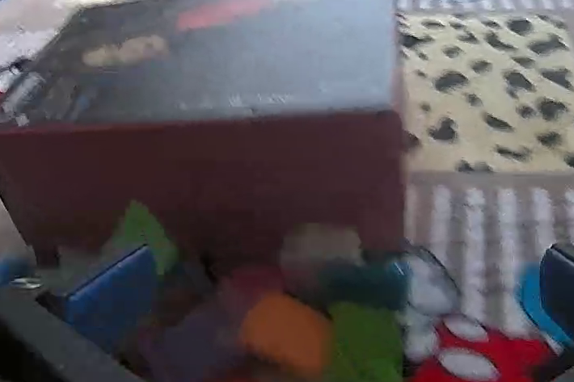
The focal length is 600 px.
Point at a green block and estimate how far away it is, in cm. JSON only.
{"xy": [365, 364], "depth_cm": 28.8}
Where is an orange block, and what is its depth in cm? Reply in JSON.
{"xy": [284, 331], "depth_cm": 30.4}
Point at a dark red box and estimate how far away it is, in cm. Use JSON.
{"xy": [234, 112], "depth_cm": 32.0}
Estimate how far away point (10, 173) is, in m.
0.337
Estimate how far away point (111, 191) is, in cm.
33.6
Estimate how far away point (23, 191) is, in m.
0.344
